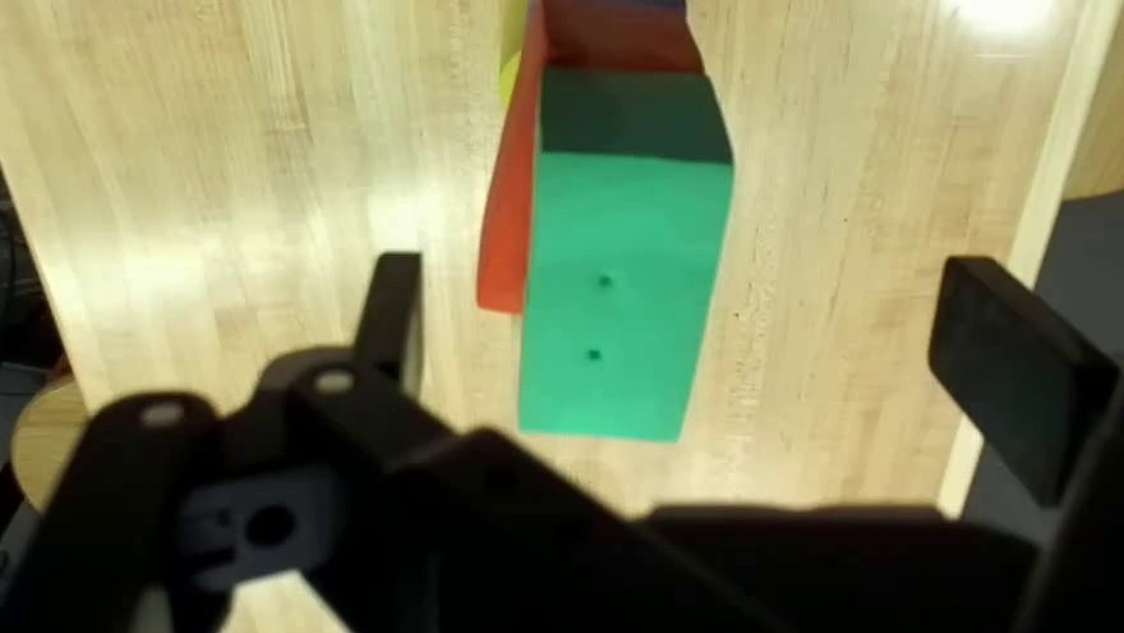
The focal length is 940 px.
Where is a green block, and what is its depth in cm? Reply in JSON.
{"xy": [632, 163], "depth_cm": 17.5}
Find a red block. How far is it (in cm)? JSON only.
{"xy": [604, 35], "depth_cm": 21.1}
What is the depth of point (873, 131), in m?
0.51
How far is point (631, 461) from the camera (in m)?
0.65
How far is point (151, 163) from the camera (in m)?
0.53
